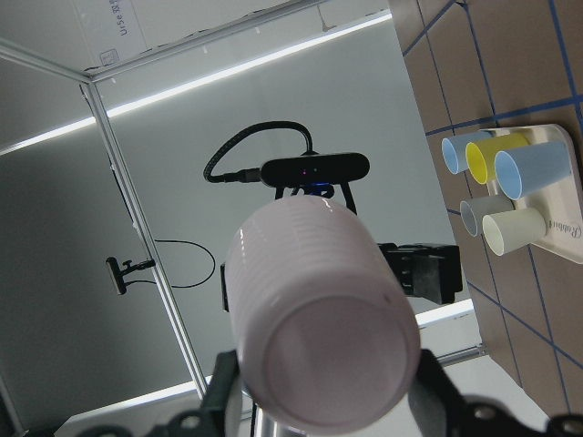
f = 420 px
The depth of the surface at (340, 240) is 14.6 cm.
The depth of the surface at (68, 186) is 234.7 cm.
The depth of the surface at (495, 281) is 107.2 cm.
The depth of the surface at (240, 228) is 17.9 cm.
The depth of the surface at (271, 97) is 224.9 cm.
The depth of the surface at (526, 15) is 60.3 cm.
